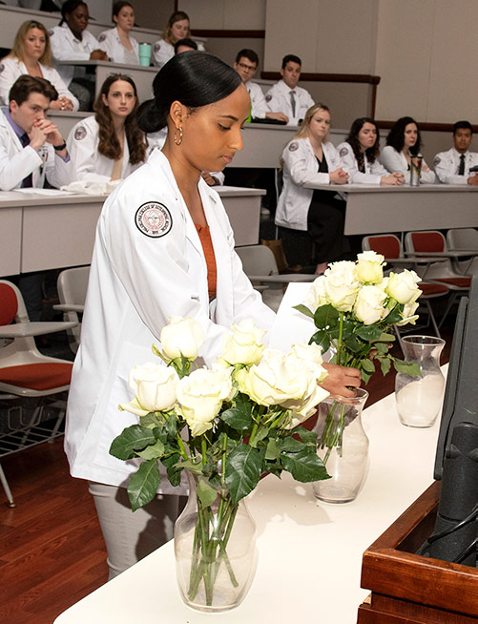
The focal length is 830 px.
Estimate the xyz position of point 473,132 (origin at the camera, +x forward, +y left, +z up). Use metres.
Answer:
(8.93, -2.54, 1.94)

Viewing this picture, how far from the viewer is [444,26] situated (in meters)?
9.05

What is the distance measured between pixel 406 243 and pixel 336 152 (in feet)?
4.61

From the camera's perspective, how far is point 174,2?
10.4 meters

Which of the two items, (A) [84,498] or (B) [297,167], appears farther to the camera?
(B) [297,167]

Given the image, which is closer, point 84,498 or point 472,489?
point 472,489

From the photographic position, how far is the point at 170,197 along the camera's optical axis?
1.46m

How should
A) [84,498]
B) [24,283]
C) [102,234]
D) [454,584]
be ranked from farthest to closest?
[24,283], [84,498], [102,234], [454,584]

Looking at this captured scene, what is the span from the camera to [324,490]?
1.27 meters

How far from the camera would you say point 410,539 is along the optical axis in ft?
2.77

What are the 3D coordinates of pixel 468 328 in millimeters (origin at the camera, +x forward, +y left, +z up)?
(940, -262, -19)

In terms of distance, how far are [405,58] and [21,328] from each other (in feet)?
24.7

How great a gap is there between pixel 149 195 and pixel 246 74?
247 inches

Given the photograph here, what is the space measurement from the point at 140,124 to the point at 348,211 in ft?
13.0

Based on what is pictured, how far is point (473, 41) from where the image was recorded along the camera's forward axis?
894cm

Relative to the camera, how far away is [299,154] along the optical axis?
6262 mm

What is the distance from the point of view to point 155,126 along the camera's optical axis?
1.59 meters

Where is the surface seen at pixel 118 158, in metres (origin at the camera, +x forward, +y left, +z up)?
(5.04, 0.73, 0.93)

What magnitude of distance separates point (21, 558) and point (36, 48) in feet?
14.3

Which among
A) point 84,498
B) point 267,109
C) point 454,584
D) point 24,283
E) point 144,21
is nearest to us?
point 454,584

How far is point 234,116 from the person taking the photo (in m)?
1.49

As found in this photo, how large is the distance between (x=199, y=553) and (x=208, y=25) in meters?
10.0

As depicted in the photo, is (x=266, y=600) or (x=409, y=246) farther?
(x=409, y=246)
